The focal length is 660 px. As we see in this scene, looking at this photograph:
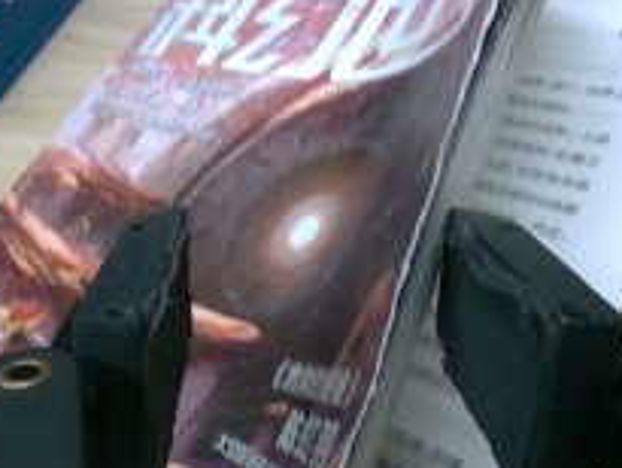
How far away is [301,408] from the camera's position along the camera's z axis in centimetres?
14.9

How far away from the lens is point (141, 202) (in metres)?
0.200

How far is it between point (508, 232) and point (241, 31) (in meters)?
0.170

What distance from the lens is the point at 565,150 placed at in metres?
0.171

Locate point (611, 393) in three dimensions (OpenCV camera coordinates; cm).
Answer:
(3.1, 1.7, 7.3)

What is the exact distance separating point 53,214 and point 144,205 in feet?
0.111

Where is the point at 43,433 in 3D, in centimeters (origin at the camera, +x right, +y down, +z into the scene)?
(-2.4, 1.8, 5.7)

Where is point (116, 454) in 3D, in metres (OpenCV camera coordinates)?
(-0.022, 0.025, 0.074)

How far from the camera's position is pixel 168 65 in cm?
23.8

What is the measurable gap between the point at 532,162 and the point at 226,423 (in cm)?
10.0

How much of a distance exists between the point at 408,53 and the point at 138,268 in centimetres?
14.5

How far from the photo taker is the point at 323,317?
0.524 feet

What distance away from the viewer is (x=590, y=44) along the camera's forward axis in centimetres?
18.6

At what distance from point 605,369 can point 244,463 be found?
9.3 cm

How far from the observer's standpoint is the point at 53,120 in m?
0.246

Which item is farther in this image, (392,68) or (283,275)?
(392,68)

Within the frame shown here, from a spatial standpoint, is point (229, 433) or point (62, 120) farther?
point (62, 120)

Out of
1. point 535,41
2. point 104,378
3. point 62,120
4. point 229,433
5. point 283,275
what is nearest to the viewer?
point 104,378

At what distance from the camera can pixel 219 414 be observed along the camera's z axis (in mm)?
153

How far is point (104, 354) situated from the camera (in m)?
0.070

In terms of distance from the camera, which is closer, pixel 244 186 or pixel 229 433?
pixel 229 433

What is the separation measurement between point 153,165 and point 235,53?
2.06 inches

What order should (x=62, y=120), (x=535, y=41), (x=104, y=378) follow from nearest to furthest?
(x=104, y=378) < (x=535, y=41) < (x=62, y=120)
